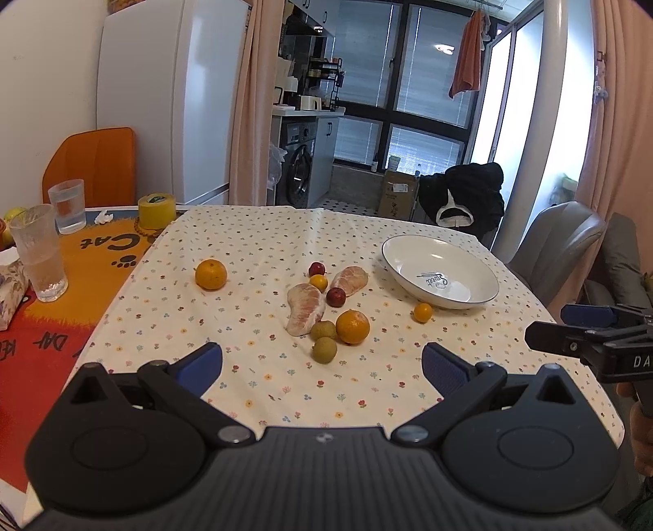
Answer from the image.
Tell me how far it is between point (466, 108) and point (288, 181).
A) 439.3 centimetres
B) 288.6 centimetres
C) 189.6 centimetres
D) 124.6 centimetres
C
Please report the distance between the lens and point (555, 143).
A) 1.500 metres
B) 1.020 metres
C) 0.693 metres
B
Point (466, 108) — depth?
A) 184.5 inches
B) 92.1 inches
B
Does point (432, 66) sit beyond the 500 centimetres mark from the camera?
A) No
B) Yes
A
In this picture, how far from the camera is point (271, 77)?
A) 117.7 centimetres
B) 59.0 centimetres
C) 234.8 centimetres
A
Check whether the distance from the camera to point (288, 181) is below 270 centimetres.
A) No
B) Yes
B
